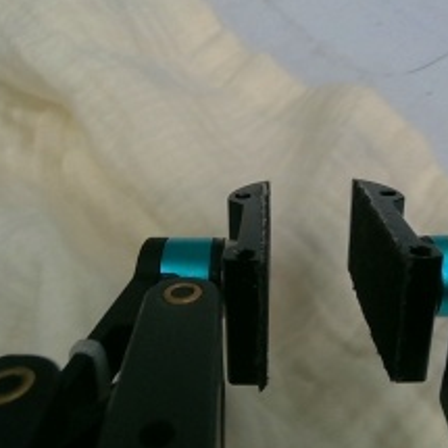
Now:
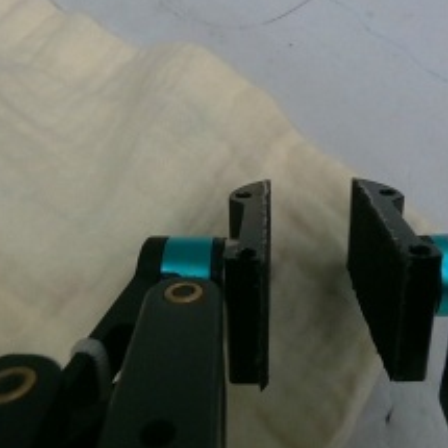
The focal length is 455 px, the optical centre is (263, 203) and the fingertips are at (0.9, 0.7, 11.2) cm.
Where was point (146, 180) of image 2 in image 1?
[328, 195]
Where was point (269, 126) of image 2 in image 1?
[422, 159]
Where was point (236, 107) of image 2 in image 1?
[396, 141]
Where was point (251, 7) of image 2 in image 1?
[394, 58]
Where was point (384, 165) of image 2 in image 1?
out of view
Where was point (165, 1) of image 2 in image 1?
[321, 47]
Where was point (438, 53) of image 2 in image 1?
out of view
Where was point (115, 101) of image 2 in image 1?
[292, 127]
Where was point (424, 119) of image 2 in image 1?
out of view
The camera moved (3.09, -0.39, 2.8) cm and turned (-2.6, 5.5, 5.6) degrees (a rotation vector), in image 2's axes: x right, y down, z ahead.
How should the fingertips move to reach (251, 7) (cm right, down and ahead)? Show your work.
In image 1: (394, 58)
Lens distortion: small
Corrected for the turn = (394, 58) rotated by (2.6, -5.5, -5.6) degrees = (334, 28)
Parallax in x = 334 - 251 = 83 px
Pixels from centre = 334 - 263 = 71 px
Depth = (focal length * move right - pixels from centre * move ahead) / parallax = (455 * 3.09 - 71 * 2.8) / 83 = (1405.95 - 198.8) / 83 = 1207.15 / 83 = 14.5 cm
Right of the camera = (x - centre x) * depth / focal length = (251 - 263) * 14.5 / 455 = -0.4 cm
Down from the camera = (y - centre y) * depth / focal length = (7 - 203) * 14.5 / 455 = -6.2 cm
Offset = (right, down, depth) - fingertips = (-0.4, -6.2, 14.5) - (0.9, 0.7, 11.2) = (-1.3, -6.9, 3.3) cm
Between the fingers? no
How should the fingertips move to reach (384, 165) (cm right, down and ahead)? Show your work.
In image 1: out of view, so can't triangulate
Estimated depth: about 12.0 cm
Right of the camera = (x - centre x) * depth / focal length = (384 - 263) * 12.0 / 455 = 3.2 cm
Down from the camera = (y - centre y) * depth / focal length = (165 - 203) * 12.0 / 455 = -1.0 cm
Offset = (right, down, depth) - fingertips = (3.2, -1.0, 12.0) - (0.9, 0.7, 11.2) = (2.3, -1.7, 0.8) cm
Between the fingers? maybe
